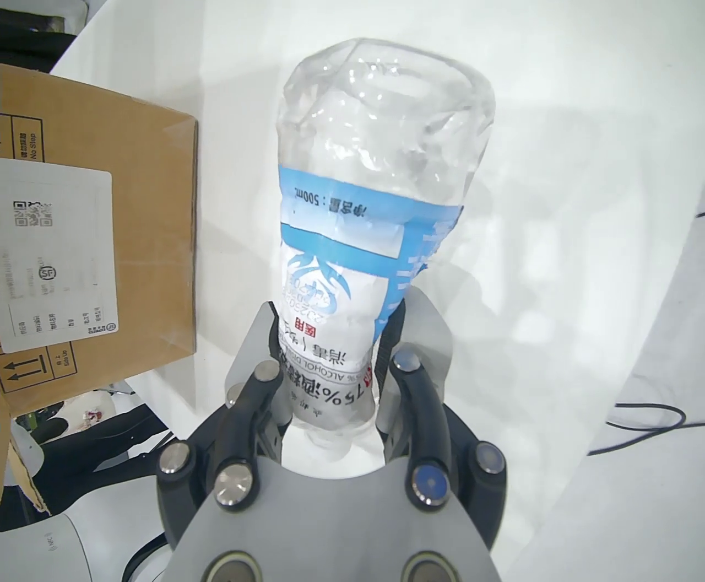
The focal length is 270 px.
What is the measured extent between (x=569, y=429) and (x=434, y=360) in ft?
0.260

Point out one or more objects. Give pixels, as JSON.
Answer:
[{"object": "clear plastic bottle", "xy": [380, 166]}, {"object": "black cable", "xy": [659, 430]}]

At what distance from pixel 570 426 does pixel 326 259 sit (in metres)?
0.129

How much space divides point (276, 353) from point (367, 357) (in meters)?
0.034

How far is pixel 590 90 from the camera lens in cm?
9.0

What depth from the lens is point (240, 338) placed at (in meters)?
0.241

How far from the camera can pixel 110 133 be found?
0.570 feet

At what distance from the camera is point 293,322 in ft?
0.280

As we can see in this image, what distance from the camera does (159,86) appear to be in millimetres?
249

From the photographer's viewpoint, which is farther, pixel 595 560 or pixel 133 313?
pixel 595 560

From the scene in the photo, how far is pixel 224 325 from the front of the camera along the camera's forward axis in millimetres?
252

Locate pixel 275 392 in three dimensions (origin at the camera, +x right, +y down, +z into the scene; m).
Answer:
(-0.023, 0.031, 0.080)

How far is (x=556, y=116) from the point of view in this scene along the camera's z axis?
9.7 centimetres

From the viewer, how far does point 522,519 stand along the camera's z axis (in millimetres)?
131

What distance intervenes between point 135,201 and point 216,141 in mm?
79

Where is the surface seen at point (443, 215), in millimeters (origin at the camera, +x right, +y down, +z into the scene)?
(22, -17, 64)

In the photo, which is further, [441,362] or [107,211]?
[107,211]

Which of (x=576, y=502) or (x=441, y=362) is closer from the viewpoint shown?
(x=441, y=362)
